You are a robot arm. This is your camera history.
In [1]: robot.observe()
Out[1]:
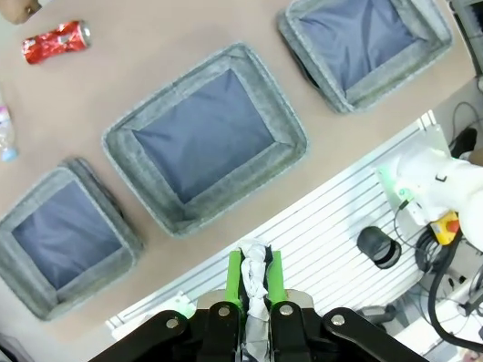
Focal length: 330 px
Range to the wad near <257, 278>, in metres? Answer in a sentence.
From where the picture was taken, the wad near <257, 278> is about 0.133 m away.
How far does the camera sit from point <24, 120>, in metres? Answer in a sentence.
The photo places point <24, 120> at a depth of 0.532 m.
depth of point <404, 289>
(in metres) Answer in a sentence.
The range from the camera to point <404, 289> is 0.893 m.
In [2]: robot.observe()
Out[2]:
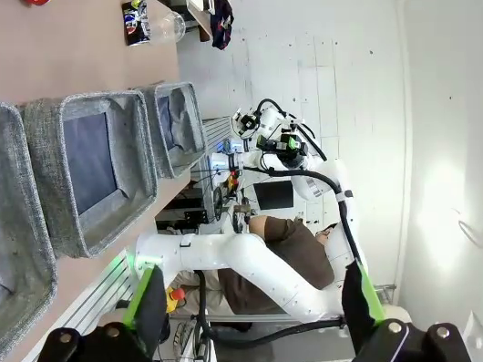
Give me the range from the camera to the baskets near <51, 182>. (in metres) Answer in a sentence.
The camera is separated from the baskets near <51, 182> by 0.368 m.
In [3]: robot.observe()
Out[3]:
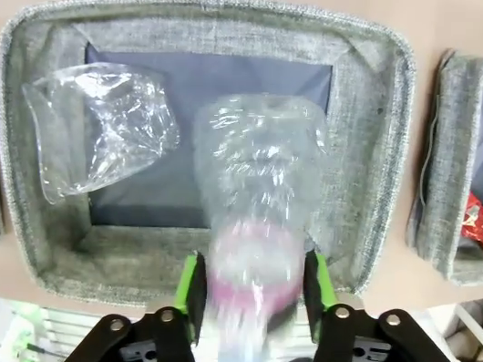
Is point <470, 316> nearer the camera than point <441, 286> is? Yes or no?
no
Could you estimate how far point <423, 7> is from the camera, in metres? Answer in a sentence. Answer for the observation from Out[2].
The camera's distance to point <423, 7> comes out to 2.578 m.
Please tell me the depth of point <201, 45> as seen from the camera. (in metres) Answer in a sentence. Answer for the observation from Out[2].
In camera coordinates, point <201, 45> has a depth of 3.533 m.
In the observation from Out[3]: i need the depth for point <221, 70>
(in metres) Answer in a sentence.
From the look of it, point <221, 70> is 0.257 m from the camera.
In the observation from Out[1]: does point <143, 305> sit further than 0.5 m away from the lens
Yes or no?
yes
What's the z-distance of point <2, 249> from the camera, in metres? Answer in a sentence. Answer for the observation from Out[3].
Looking through the camera, point <2, 249> is about 0.293 m away.
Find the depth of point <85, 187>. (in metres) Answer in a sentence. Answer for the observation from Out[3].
The z-distance from the camera to point <85, 187> is 0.215 m.
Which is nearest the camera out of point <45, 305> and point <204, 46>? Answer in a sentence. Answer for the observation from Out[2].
Of point <45, 305> and point <204, 46>, the one in front from the camera's view is point <45, 305>.
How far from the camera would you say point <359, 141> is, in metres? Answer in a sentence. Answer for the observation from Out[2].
Point <359, 141> is at a depth of 3.568 m.
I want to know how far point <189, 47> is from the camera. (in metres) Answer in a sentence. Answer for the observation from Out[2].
Point <189, 47> is at a depth of 3.563 m.
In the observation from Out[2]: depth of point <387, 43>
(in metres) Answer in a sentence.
Relative to the camera, point <387, 43> sits at a depth of 3.228 m.
